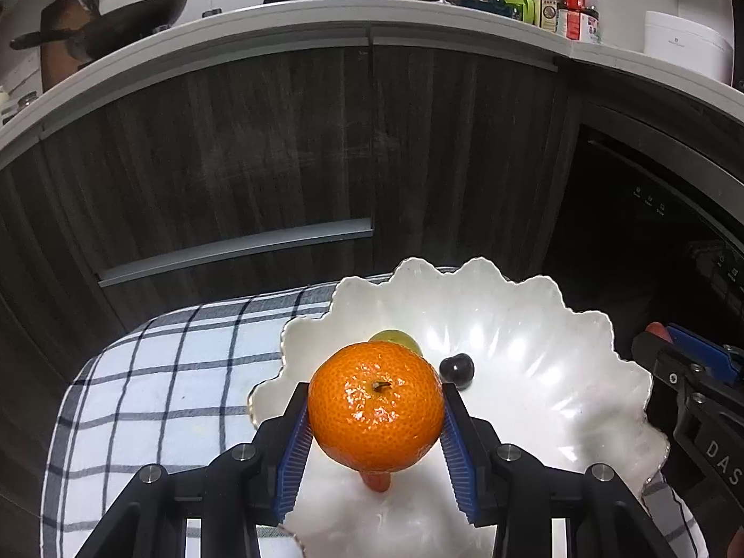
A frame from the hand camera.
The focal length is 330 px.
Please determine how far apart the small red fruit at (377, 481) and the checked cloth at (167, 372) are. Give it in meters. I get 0.228 meters.
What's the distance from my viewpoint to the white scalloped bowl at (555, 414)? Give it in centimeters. I'd estimate 23.3 centimeters.
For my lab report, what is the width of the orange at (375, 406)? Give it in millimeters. Probably around 43 millimeters.
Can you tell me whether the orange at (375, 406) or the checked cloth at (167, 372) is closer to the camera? The orange, it seems.
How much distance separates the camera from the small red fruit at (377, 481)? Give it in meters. 0.192 meters.
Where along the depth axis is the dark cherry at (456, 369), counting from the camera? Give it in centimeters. Close to 24.9 centimeters.
